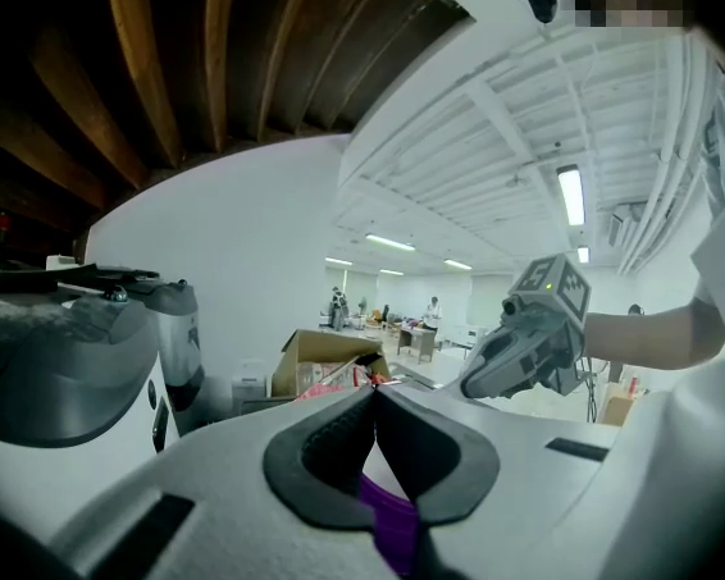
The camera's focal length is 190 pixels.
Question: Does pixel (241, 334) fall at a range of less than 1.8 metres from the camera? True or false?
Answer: True

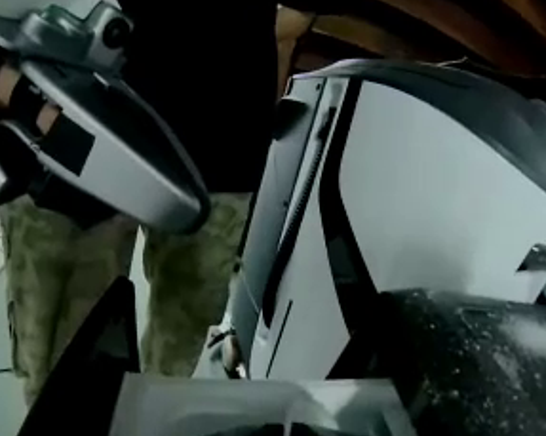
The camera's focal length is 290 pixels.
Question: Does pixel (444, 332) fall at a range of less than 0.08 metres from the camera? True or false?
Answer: False

